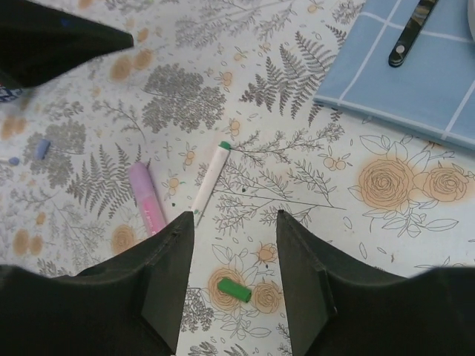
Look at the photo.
[request] Should a rope on the small lilac cap at x=139, y=176 be pulled leftwards to centre it in the frame?
a. no
b. yes
[reply] a
[request] Consider two statements: the green cap at x=226, y=285 is to the right of the small lilac cap at x=139, y=176, and the green cap at x=226, y=285 is to the left of the small lilac cap at x=139, y=176. Which statement holds, the second claim or the first claim?
a. the first claim
b. the second claim
[reply] a
